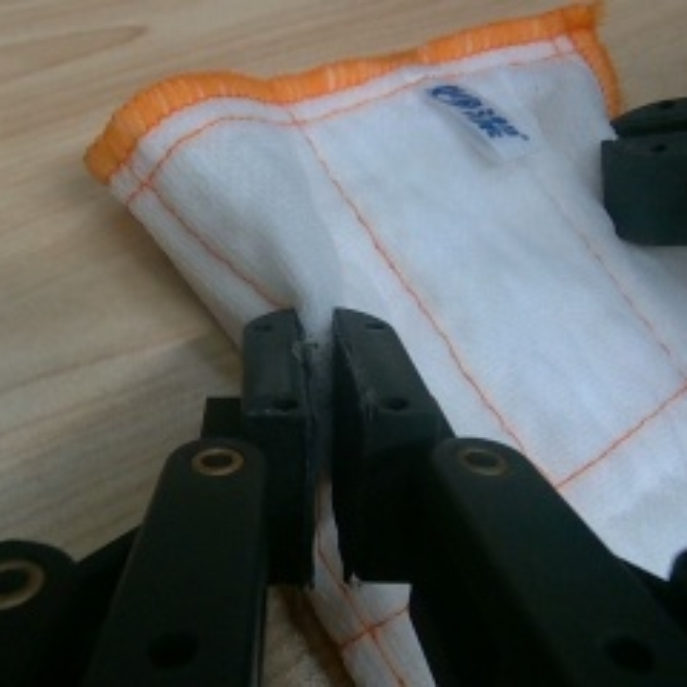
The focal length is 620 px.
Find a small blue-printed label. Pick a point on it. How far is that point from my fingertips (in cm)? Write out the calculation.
Where the fingertips would meet: at (308, 385), depth ≈ 11.4 cm
Small blue-printed label: at (502, 130), depth ≈ 13.8 cm
Ahead = object depth − fingertip depth = 13.8 − 11.4 = 2.4 cm
Right of the fingertips ≈ 4.5 cm
Down from the fingertips ≈ -5.5 cm
Distance = √(ahead² + right² + down²) = √(2.4² + 4.5² + (-5.5)²) = 7.5 cm
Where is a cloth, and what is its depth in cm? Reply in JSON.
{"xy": [373, 184], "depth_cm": 12.2}
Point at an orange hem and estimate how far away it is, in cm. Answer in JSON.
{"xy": [181, 93], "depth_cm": 9.9}
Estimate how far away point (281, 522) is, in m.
0.077
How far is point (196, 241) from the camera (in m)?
0.098
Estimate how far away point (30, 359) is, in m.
0.108
